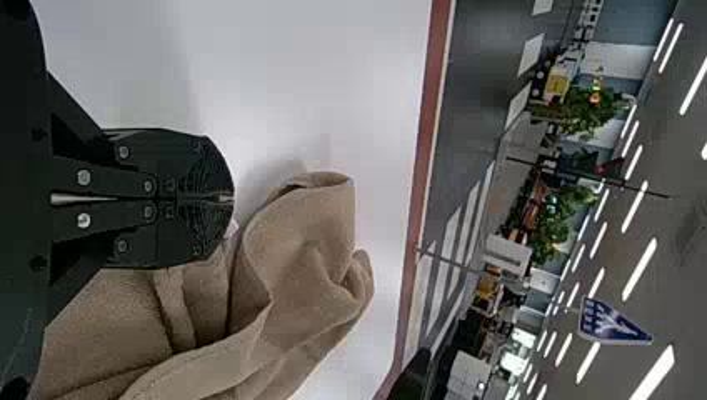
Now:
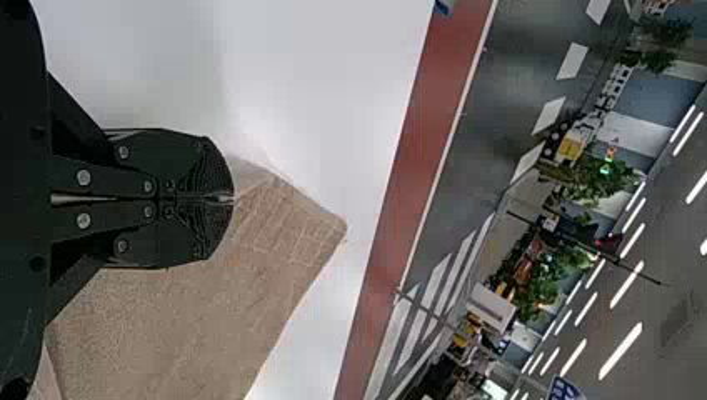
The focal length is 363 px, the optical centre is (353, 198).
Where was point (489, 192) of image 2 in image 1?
[485, 143]
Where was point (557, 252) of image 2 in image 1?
[561, 192]
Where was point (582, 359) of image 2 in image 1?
[604, 286]
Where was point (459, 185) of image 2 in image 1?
[457, 136]
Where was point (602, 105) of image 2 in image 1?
[581, 37]
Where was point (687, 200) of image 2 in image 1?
[681, 112]
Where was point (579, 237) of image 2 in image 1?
[581, 168]
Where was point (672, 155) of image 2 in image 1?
[658, 73]
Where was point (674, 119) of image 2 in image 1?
[654, 37]
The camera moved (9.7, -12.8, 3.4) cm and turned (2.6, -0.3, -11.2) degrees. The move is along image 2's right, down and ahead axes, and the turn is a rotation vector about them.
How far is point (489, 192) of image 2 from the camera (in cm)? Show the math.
Same point in image 1: (485, 143)
Lens distortion: small
With the camera's turn undone = (485, 143) rotated by (-2.6, 0.3, 11.2) degrees = (493, 186)
Disparity in y = 186 − 192 = -6 px, too small to triangulate
Depth by eye ≈ 542.9 cm
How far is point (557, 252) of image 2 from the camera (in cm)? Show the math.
Same point in image 1: (561, 192)
Lens distortion: small
With the camera's turn undone = (561, 192) rotated by (-2.6, 0.3, 11.2) degrees = (560, 249)
Disparity in x = 560 − 557 = 3 px, too small to triangulate
Depth by eye ≈ 1251.0 cm
